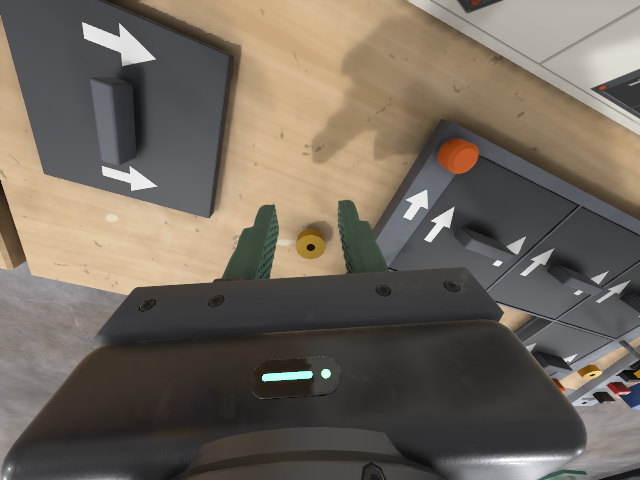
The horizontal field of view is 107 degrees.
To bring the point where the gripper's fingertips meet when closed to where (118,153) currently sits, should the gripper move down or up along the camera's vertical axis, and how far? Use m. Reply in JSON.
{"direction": "up", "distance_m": 0.043}

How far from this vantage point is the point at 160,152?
7.23 inches

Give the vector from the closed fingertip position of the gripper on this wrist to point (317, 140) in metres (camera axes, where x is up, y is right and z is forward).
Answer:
(0.065, 0.006, 0.032)

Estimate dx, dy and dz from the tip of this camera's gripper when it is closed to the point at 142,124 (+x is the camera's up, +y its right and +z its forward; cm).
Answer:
(6.7, -12.0, 1.0)

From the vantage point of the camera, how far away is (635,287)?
0.285 meters

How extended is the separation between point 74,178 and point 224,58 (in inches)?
6.19

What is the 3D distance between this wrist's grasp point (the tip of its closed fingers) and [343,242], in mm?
41

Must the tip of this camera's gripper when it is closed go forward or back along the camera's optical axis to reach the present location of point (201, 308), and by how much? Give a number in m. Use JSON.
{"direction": "back", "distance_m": 0.093}

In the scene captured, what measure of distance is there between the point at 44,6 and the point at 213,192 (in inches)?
5.26

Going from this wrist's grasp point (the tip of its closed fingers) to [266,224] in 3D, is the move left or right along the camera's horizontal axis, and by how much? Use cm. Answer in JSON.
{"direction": "left", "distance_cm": 2.2}

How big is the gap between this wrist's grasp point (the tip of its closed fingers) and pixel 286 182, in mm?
65

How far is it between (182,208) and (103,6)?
13.0cm

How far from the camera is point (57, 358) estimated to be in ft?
5.634

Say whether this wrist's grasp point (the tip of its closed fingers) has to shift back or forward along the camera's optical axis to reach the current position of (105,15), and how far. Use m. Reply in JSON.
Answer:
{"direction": "back", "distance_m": 0.023}

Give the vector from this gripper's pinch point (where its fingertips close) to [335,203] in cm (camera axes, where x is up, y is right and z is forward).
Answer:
(1.8, 2.3, 6.4)

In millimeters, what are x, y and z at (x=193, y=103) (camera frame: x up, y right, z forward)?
(96, -89, 166)

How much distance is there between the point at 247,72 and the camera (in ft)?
0.550

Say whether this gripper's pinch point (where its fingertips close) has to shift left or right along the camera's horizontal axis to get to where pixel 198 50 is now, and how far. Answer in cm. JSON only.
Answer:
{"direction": "left", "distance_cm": 6.9}

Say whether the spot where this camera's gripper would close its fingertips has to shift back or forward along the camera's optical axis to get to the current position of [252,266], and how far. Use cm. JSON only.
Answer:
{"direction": "back", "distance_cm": 5.8}

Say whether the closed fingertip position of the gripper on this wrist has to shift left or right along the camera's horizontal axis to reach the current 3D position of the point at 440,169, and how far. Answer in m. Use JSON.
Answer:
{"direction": "right", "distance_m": 0.106}
